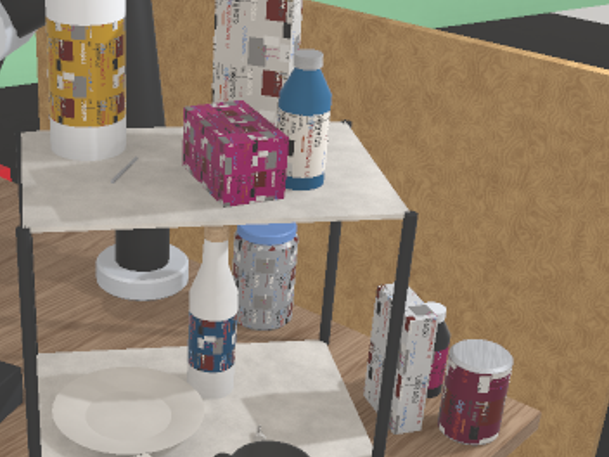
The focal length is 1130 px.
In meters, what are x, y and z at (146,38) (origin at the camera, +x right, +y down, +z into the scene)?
(-0.211, -0.253, 1.524)

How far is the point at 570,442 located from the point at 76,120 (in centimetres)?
89.0

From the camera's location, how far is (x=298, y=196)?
1.228m

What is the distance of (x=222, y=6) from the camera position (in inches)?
50.02

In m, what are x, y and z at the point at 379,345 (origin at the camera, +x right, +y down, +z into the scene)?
(0.092, 0.143, 1.409)

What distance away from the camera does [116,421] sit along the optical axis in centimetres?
135.6

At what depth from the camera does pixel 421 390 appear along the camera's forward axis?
1.381 meters

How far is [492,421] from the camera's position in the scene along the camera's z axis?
1.378 metres

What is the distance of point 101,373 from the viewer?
1432 mm

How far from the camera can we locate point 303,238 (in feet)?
6.197

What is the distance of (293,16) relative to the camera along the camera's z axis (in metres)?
1.256

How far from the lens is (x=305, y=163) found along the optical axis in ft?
4.032

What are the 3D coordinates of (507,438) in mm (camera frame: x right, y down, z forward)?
(246, 257, 1411)
